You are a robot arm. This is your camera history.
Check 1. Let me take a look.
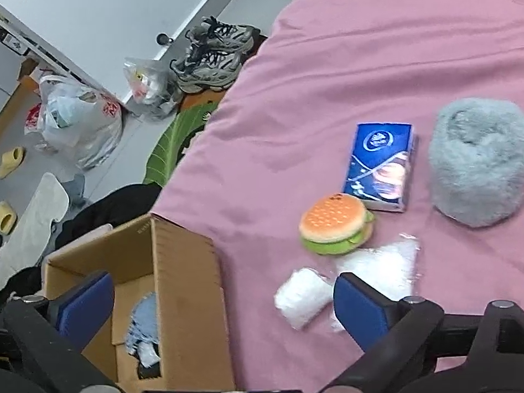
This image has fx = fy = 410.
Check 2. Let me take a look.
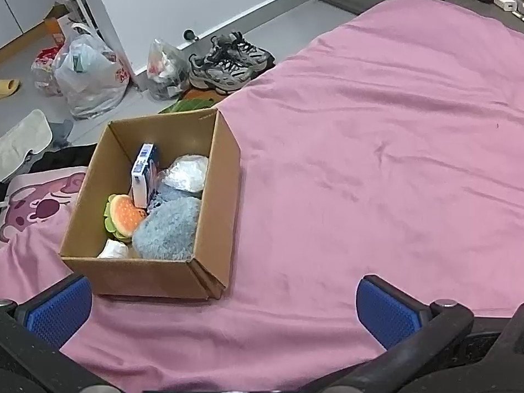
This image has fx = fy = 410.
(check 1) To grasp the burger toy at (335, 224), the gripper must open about 5.5 cm.
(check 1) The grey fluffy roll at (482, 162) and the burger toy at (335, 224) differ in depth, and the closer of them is the grey fluffy roll.
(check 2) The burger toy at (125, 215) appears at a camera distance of 47.1 cm.
